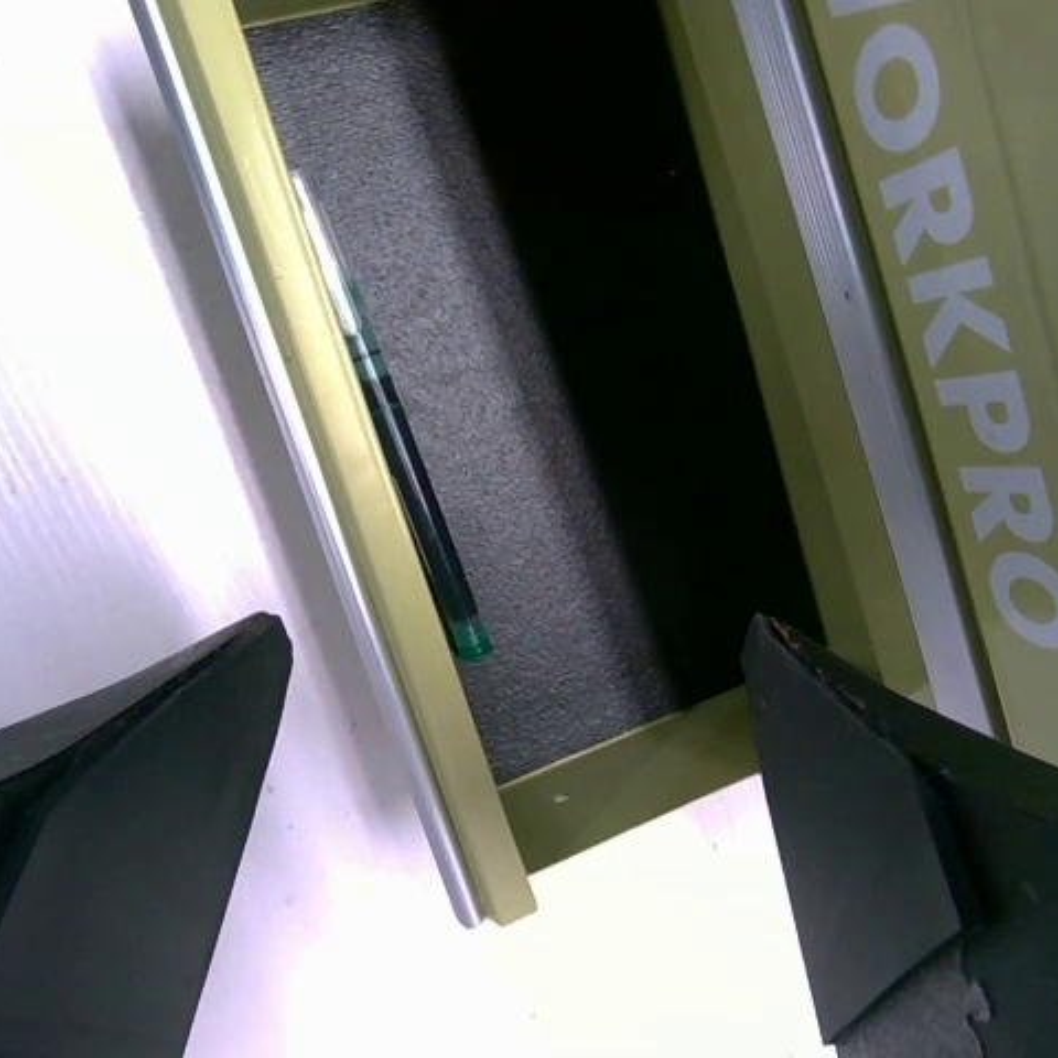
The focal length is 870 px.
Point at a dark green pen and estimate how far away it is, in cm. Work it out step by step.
Pixel: (446, 574)
Opposite edges: (294, 170), (477, 657)
Size in pixels = √((477 - 294)² + (657 - 170)²) = 520 px
Actual size ≈ 14.3 cm
Depth = focal length · actual size / size in pixels = 870 · 14.3 / 520 = 23.9 cm
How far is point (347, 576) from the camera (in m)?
0.196
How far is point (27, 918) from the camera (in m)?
0.076
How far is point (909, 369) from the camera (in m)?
0.153
